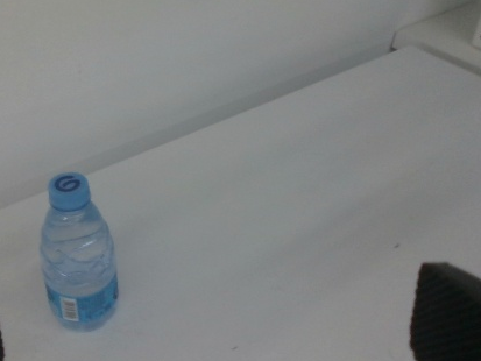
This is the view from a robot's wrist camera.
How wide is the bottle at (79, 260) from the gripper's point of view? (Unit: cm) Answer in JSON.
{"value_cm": 6.1}

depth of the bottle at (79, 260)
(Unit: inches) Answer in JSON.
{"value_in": 17.5}

